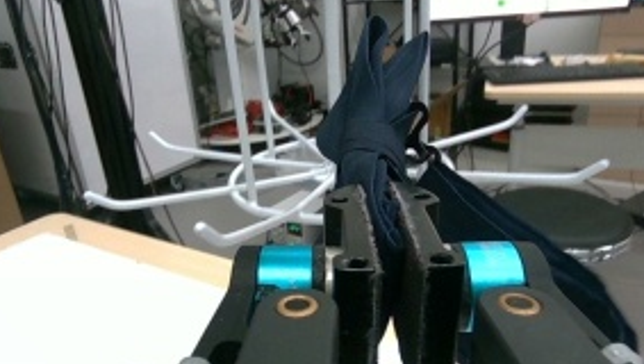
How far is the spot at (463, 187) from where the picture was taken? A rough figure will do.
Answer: That's 165mm.
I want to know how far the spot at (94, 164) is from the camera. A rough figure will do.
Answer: Approximately 1726mm.
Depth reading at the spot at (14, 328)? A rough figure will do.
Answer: The spot at (14, 328) sits about 469mm away.
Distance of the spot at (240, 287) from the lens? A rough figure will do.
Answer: About 85mm.
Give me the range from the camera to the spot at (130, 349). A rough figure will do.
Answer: The depth is 429mm.
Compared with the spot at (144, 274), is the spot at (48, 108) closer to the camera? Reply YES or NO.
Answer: NO
